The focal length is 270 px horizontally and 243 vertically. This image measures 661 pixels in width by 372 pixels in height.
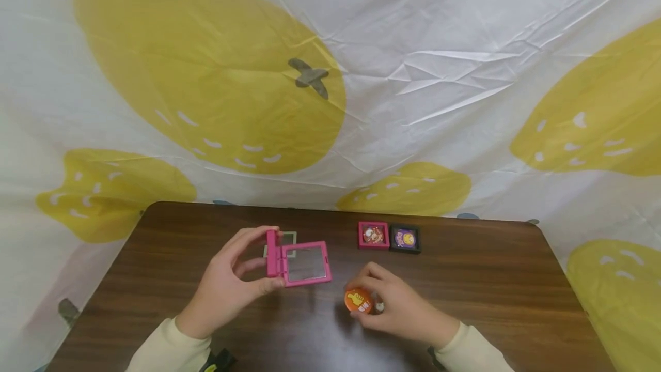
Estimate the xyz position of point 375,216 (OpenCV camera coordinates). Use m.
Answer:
(0.101, 0.082, 0.664)

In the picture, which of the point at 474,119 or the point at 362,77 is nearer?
the point at 362,77

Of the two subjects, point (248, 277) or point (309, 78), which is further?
point (248, 277)

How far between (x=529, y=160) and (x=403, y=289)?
0.360 m

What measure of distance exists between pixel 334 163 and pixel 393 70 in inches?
7.52

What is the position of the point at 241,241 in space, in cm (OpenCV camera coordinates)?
(-12.3, 8.0, 34.9)

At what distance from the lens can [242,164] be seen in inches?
18.19

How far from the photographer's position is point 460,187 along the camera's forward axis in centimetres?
57.1

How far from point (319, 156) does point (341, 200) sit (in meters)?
0.195

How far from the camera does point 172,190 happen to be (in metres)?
0.592

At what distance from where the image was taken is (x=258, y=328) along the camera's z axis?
0.497 meters

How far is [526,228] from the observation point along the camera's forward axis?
691 millimetres

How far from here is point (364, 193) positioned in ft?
1.909

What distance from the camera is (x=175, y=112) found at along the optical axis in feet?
1.225

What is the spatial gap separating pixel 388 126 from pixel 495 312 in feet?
1.565

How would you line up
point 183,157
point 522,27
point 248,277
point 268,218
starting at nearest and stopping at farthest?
point 522,27 < point 248,277 < point 183,157 < point 268,218

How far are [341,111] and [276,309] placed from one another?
1.392 ft

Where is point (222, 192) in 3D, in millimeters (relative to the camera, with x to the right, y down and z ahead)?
(-262, 14, 618)

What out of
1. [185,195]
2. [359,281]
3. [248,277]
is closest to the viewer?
[248,277]

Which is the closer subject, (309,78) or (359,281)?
(309,78)

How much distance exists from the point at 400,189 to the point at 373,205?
0.299 feet

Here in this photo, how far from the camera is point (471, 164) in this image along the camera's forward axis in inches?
19.82

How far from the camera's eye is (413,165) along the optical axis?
48.7 centimetres
